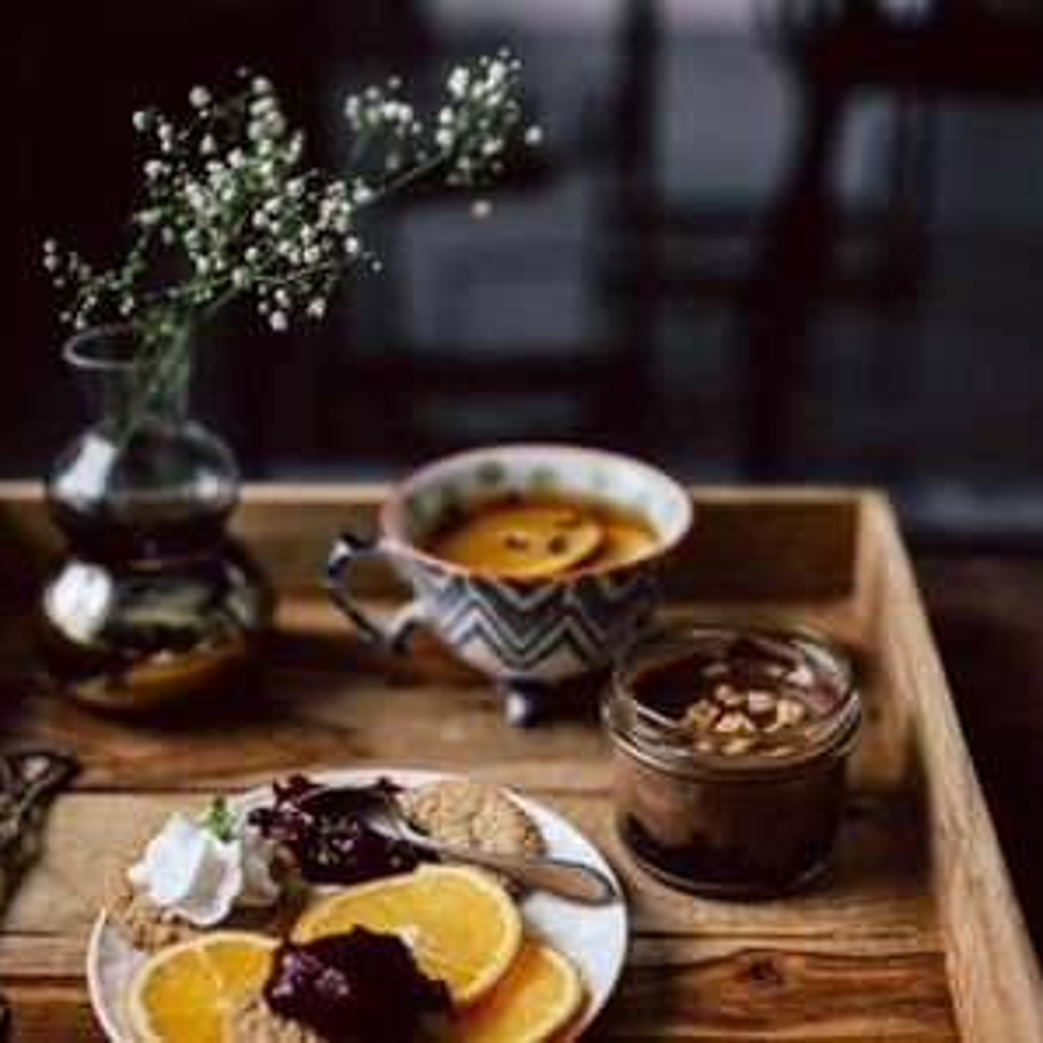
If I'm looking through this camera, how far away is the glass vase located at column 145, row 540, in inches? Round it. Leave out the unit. 33
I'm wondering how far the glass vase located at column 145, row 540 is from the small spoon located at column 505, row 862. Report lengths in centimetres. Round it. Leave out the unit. 18
